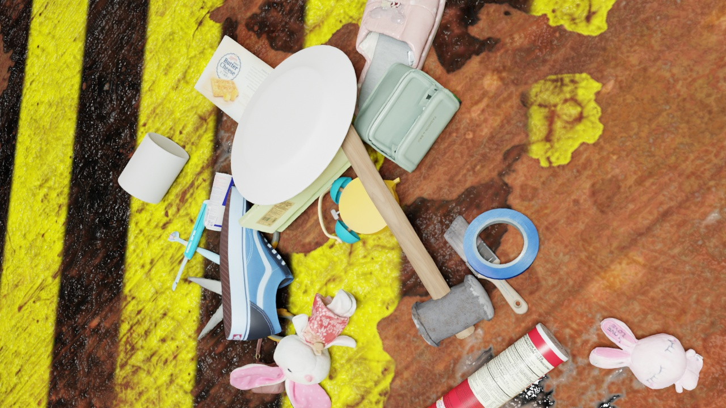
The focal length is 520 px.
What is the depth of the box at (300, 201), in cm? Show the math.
Edges: (242, 226), (348, 159)
True size across the view ≈ 18.1 cm
Apparent size = √((348 - 242)² + (226 - 159)²) = 125 px
Distance from the camera = focal length · true size / apparent size = 520 · 18.1 / 125 = 75.3 cm
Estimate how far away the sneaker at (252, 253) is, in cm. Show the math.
Edges: (233, 185), (244, 340)
True size across the view ≈ 23.5 cm
Apparent size = √((244 - 233)² + (340 - 185)²) = 155 px
Distance from the camera = focal length · true size / apparent size = 520 · 23.5 / 155 = 78.8 cm
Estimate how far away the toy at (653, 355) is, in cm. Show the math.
Edges: (592, 349), (696, 385)
True size across the view ≈ 12.4 cm
Apparent size = √((696 - 592)² + (385 - 349)²) = 110 px
Distance from the camera = focal length · true size / apparent size = 520 · 12.4 / 110 = 58.6 cm
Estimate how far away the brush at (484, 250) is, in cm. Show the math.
Edges: (450, 224), (526, 312)
True size across the view ≈ 15.3 cm
Apparent size = √((526 - 450)² + (312 - 224)²) = 116 px
Distance from the camera = focal length · true size / apparent size = 520 · 15.3 / 116 = 68.6 cm
